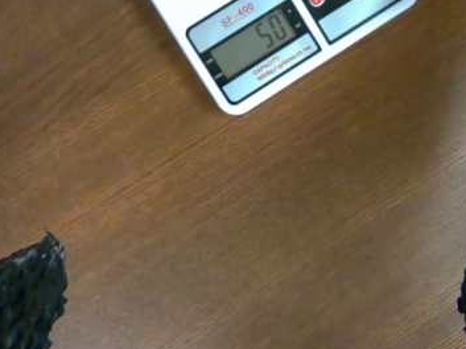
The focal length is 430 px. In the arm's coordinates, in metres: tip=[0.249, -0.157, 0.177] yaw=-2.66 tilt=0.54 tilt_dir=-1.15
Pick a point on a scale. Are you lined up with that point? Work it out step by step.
Scale: pixel (268, 1)
Going straight down, the gripper lands at: (259, 195)
Gap right in the image ~ 0.004 m
Gap up in the image ~ 0.122 m
Image right, in the arm's axes = (cos(yaw), sin(yaw)) = (cos(-2.66), sin(-2.66)) = (-0.886, -0.463)
Image up, in the arm's axes = (-sin(yaw), cos(yaw)) = (0.463, -0.886)
Move = gap right * image right + gap up * image up = 0.004 * (-0.886, -0.463) + 0.122 * (0.463, -0.886) = (0.053, -0.110) m
Goal = tip + move = (0.249, -0.157) + (0.053, -0.110) = (0.302, -0.267) m
Length of the move = sqrt(0.053**2 + (-0.110)**2) = 0.122 m
Lined up (within 0.02 m)? 0.122 >= 0.02, so no
